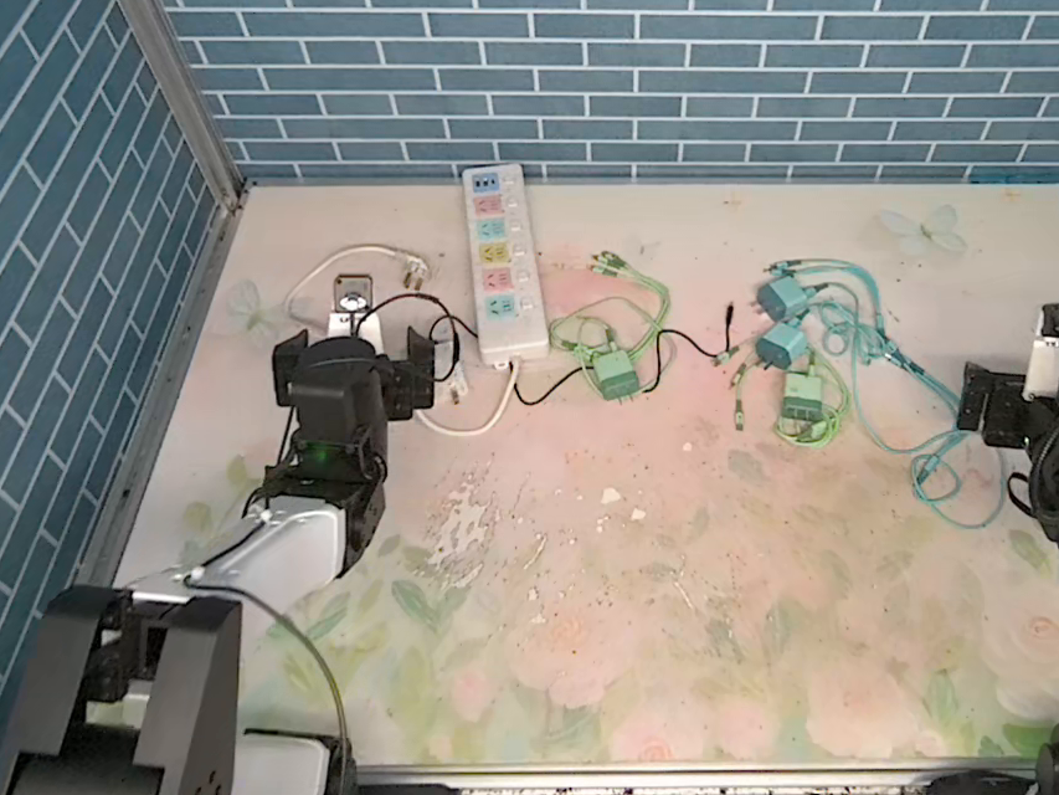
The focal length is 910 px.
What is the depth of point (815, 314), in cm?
108.0
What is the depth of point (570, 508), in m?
0.937
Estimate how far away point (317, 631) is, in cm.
86.4
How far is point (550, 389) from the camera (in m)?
1.032
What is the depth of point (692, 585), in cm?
89.1
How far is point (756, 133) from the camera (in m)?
1.220
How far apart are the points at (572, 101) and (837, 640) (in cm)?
70.5
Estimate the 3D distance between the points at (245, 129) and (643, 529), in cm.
74.5
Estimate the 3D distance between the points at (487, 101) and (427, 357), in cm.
44.6
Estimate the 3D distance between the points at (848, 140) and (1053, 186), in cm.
30.2
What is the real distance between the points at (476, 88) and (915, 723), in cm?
85.2
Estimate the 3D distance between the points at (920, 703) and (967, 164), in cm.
72.6
